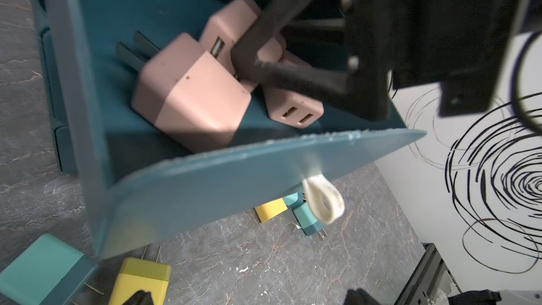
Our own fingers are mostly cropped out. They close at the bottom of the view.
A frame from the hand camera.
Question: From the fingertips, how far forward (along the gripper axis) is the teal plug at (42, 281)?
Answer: 4.4 cm

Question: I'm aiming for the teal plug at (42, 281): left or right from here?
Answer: left

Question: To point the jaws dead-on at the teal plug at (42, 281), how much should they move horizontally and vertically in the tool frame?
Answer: left: 14.4 cm, down: 4.5 cm

